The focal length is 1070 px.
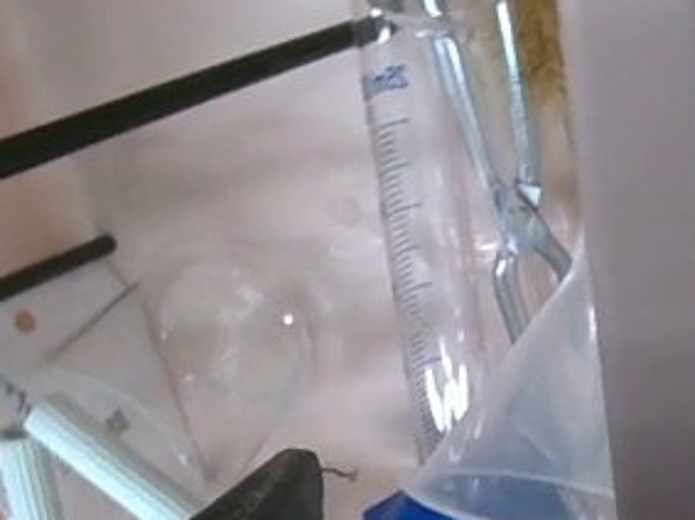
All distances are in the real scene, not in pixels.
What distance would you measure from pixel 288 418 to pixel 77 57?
11.0 cm

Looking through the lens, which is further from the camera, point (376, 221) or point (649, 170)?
point (376, 221)

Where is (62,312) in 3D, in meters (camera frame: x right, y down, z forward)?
(-0.077, 0.015, 0.312)

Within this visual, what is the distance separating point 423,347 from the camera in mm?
281

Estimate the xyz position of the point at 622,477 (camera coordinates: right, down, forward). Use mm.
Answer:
(28, 22, 106)

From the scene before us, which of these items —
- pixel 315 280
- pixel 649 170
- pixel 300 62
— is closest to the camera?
pixel 649 170

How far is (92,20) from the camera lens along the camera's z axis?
0.276 m

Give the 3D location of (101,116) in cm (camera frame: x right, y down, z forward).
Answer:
(-5.8, -3.4, 27.7)

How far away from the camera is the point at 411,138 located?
10.08 inches

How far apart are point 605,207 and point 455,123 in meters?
0.158

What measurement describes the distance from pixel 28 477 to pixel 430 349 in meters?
0.101

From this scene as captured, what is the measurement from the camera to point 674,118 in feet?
0.293

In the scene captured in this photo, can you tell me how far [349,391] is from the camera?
0.298 meters

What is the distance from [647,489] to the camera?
0.345ft

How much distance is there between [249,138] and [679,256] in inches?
7.45

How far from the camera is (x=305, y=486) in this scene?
139 mm

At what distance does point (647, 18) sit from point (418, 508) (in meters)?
0.207

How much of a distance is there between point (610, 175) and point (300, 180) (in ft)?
0.605

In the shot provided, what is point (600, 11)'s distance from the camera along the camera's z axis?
8.8cm

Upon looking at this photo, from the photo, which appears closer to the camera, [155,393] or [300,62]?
[300,62]

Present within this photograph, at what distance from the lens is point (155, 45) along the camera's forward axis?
27.2 cm

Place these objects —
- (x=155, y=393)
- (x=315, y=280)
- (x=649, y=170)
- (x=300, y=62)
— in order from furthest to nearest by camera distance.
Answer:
1. (x=155, y=393)
2. (x=315, y=280)
3. (x=300, y=62)
4. (x=649, y=170)
